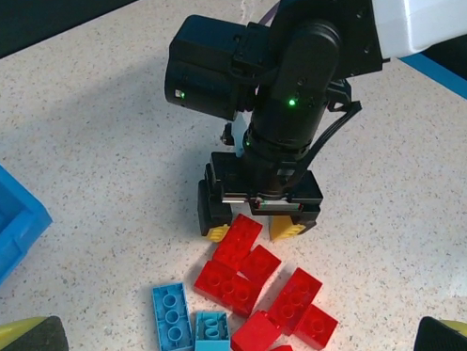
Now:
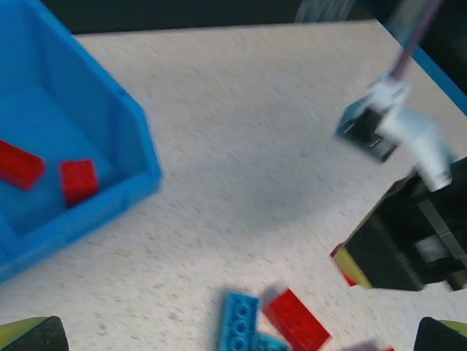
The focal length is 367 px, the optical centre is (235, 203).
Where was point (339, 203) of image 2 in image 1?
hidden
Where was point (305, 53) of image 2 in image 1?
[166, 22]
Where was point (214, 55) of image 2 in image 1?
[72, 60]
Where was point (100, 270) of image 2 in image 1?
[21, 319]
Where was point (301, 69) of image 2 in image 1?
[166, 40]
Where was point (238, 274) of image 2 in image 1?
[160, 266]
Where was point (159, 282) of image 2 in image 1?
[84, 306]
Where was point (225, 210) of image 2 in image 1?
[129, 210]
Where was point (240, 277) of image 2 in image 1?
[162, 268]
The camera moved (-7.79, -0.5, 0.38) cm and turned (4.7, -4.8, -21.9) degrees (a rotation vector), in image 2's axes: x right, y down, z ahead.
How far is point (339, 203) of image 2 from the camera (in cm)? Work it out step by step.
In image 1: hidden, so can't triangulate
Depth by eye ≈ 48.4 cm
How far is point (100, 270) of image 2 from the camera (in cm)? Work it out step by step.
In image 1: (21, 319)
Lens distortion: small
With the camera's turn undone = (21, 319) rotated by (-4.7, 4.8, 21.9) degrees = (24, 265)
Shift in x = 24 − 100 = -76 px
Pixels from centre = 24 − 235 = -211 px
Depth = (focal length × move right − pixels from centre × move ahead) ÷ shift = (367 × (-7.79) − (-211) × 0.38) ÷ (-76) = (-2858.93 − (-80.18)) ÷ (-76) = -2778.75 ÷ (-76) = 36.6 cm
